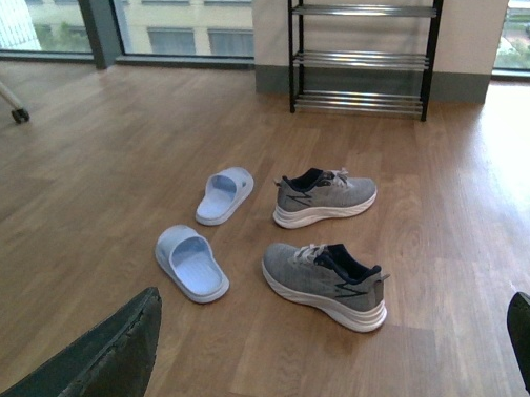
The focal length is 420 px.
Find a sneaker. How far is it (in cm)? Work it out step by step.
Pixel: (323, 277)
Edges: (267, 249), (384, 305)
Apparent span = √((384 - 267)² + (305 - 249)²) = 130 px
Physical span ≈ 25.1 cm
Distance from the camera = focal length × physical span / apparent span = 420 × 25.1 / 130 = 81.1 cm
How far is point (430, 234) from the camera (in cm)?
96.6
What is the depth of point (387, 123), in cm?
156.5
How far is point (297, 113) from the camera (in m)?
1.657
